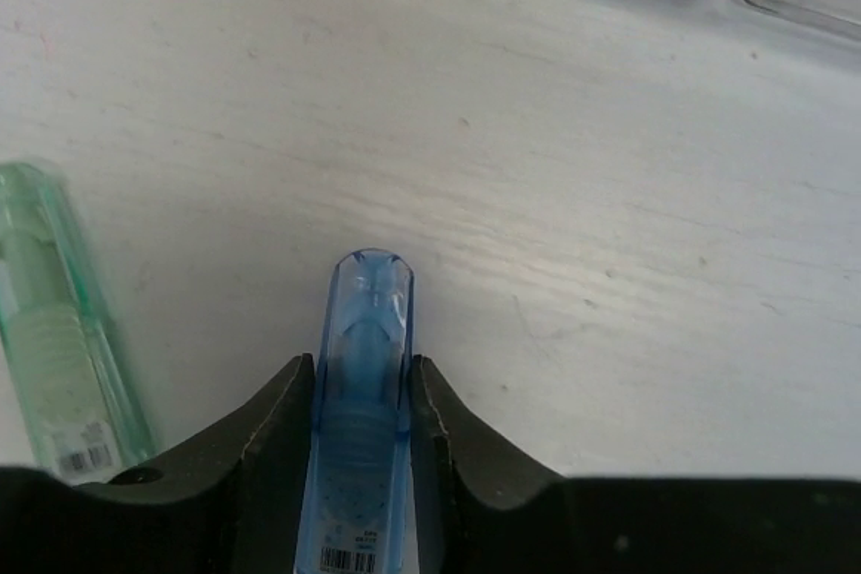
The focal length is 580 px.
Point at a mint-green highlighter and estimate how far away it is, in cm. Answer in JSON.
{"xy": [88, 432], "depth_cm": 13.9}
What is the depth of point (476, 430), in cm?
9.5
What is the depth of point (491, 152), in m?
0.150
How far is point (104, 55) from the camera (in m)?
0.148
